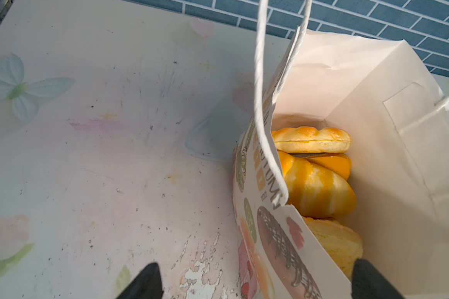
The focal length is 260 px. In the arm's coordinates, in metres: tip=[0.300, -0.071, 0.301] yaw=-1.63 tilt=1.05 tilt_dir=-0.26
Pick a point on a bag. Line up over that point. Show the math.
Bag: pixel (429, 218)
Spot straight below the gripper: (178, 290)
Gap right in the picture ≈ 0.176 m
Gap up in the picture ≈ 0.042 m
Picture right, in the arm's axes = (cos(yaw), sin(yaw)) = (cos(-1.63), sin(-1.63)) = (-0.059, -0.998)
Picture up, in the arm's axes = (-sin(yaw), cos(yaw)) = (0.998, -0.059)
Move = gap right · picture right + gap up · picture up = 0.176 · (-0.059, -0.998) + 0.042 · (0.998, -0.059) = (0.032, -0.178) m
Target = tip + move = (0.300, -0.071) + (0.032, -0.178) = (0.332, -0.249) m
Distance to move = √(0.032² + (-0.178)²) = 0.181 m
Lined up already (within 0.02 m)? 0.181 ≥ 0.02, so no
